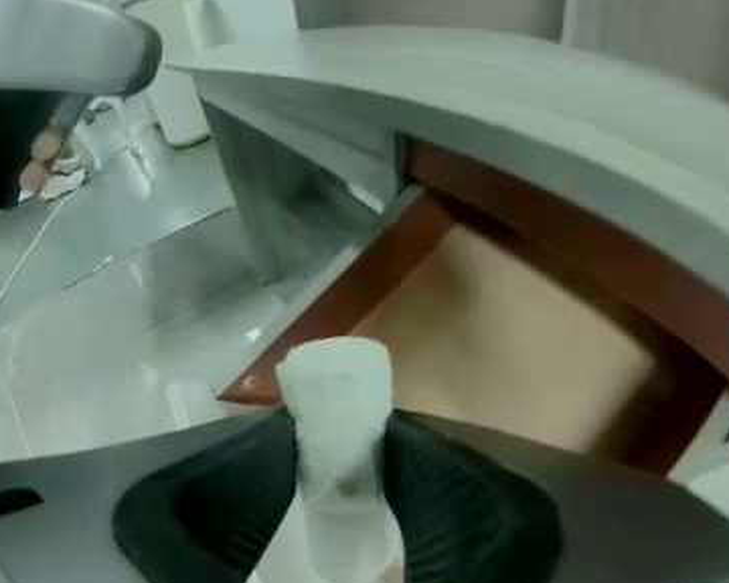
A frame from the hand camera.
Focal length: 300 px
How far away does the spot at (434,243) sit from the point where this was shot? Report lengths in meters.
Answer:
around 0.21 meters
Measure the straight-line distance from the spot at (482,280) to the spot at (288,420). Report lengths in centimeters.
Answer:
around 15 centimeters
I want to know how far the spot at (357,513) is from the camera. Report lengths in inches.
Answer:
around 4 inches
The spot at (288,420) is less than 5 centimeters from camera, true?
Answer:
no
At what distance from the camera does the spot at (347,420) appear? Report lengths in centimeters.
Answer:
around 10 centimeters
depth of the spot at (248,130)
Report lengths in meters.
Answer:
around 0.62 meters
